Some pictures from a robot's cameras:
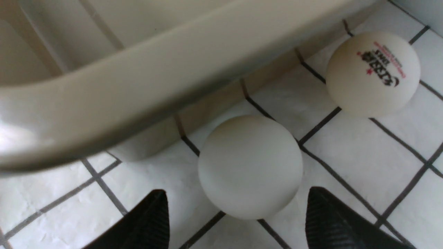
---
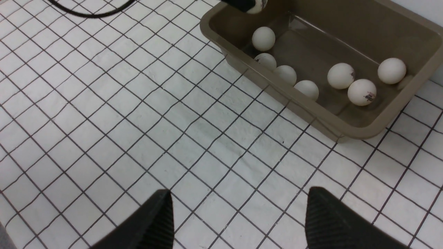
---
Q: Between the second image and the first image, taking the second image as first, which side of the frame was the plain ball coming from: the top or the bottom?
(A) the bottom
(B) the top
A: B
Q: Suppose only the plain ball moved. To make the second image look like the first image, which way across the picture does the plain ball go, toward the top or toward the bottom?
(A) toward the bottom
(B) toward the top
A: A
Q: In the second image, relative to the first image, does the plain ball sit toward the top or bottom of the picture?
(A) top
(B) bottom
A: A
